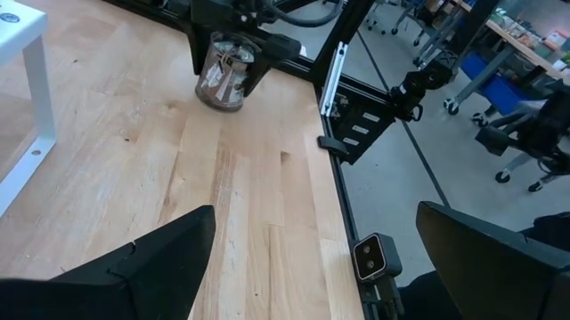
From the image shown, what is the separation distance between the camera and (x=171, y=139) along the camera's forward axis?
35.9 cm

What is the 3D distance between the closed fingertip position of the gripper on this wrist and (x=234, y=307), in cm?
19.9

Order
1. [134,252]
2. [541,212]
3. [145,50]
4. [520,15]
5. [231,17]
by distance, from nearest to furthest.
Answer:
[134,252] → [231,17] → [145,50] → [541,212] → [520,15]

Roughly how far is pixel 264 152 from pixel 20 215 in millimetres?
270

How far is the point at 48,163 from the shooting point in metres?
0.274

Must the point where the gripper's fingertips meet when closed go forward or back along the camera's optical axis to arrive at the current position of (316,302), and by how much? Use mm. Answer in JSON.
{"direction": "forward", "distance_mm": 191}

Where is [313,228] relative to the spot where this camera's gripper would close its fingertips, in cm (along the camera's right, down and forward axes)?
(2.4, 6.4, 25.5)

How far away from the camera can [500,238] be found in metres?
0.072

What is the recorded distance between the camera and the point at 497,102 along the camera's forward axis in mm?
3207

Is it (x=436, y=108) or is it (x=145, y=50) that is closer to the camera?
(x=145, y=50)

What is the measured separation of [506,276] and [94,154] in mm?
347

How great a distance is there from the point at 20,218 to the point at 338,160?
1.313ft

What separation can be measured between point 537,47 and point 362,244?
3958 millimetres

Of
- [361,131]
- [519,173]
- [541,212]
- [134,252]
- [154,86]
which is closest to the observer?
[134,252]

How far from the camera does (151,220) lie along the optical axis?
0.282 meters

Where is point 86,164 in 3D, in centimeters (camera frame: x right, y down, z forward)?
(-20.3, 0.2, 28.9)

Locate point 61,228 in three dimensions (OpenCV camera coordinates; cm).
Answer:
(-19.2, 5.6, 24.3)

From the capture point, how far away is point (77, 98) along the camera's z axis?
0.337 metres

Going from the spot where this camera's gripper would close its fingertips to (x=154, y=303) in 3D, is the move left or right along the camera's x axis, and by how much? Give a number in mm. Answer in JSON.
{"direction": "left", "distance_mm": 42}

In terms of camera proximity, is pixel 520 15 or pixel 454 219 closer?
pixel 454 219

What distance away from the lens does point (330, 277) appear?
32.8 cm

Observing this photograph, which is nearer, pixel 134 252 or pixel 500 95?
pixel 134 252

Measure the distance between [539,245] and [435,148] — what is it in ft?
9.459

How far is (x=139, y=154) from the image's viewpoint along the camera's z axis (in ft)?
1.065

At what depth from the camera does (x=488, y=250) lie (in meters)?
0.073

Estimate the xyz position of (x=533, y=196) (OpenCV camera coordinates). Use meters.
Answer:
(2.436, 0.333, 2.814)

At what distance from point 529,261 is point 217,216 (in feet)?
0.944
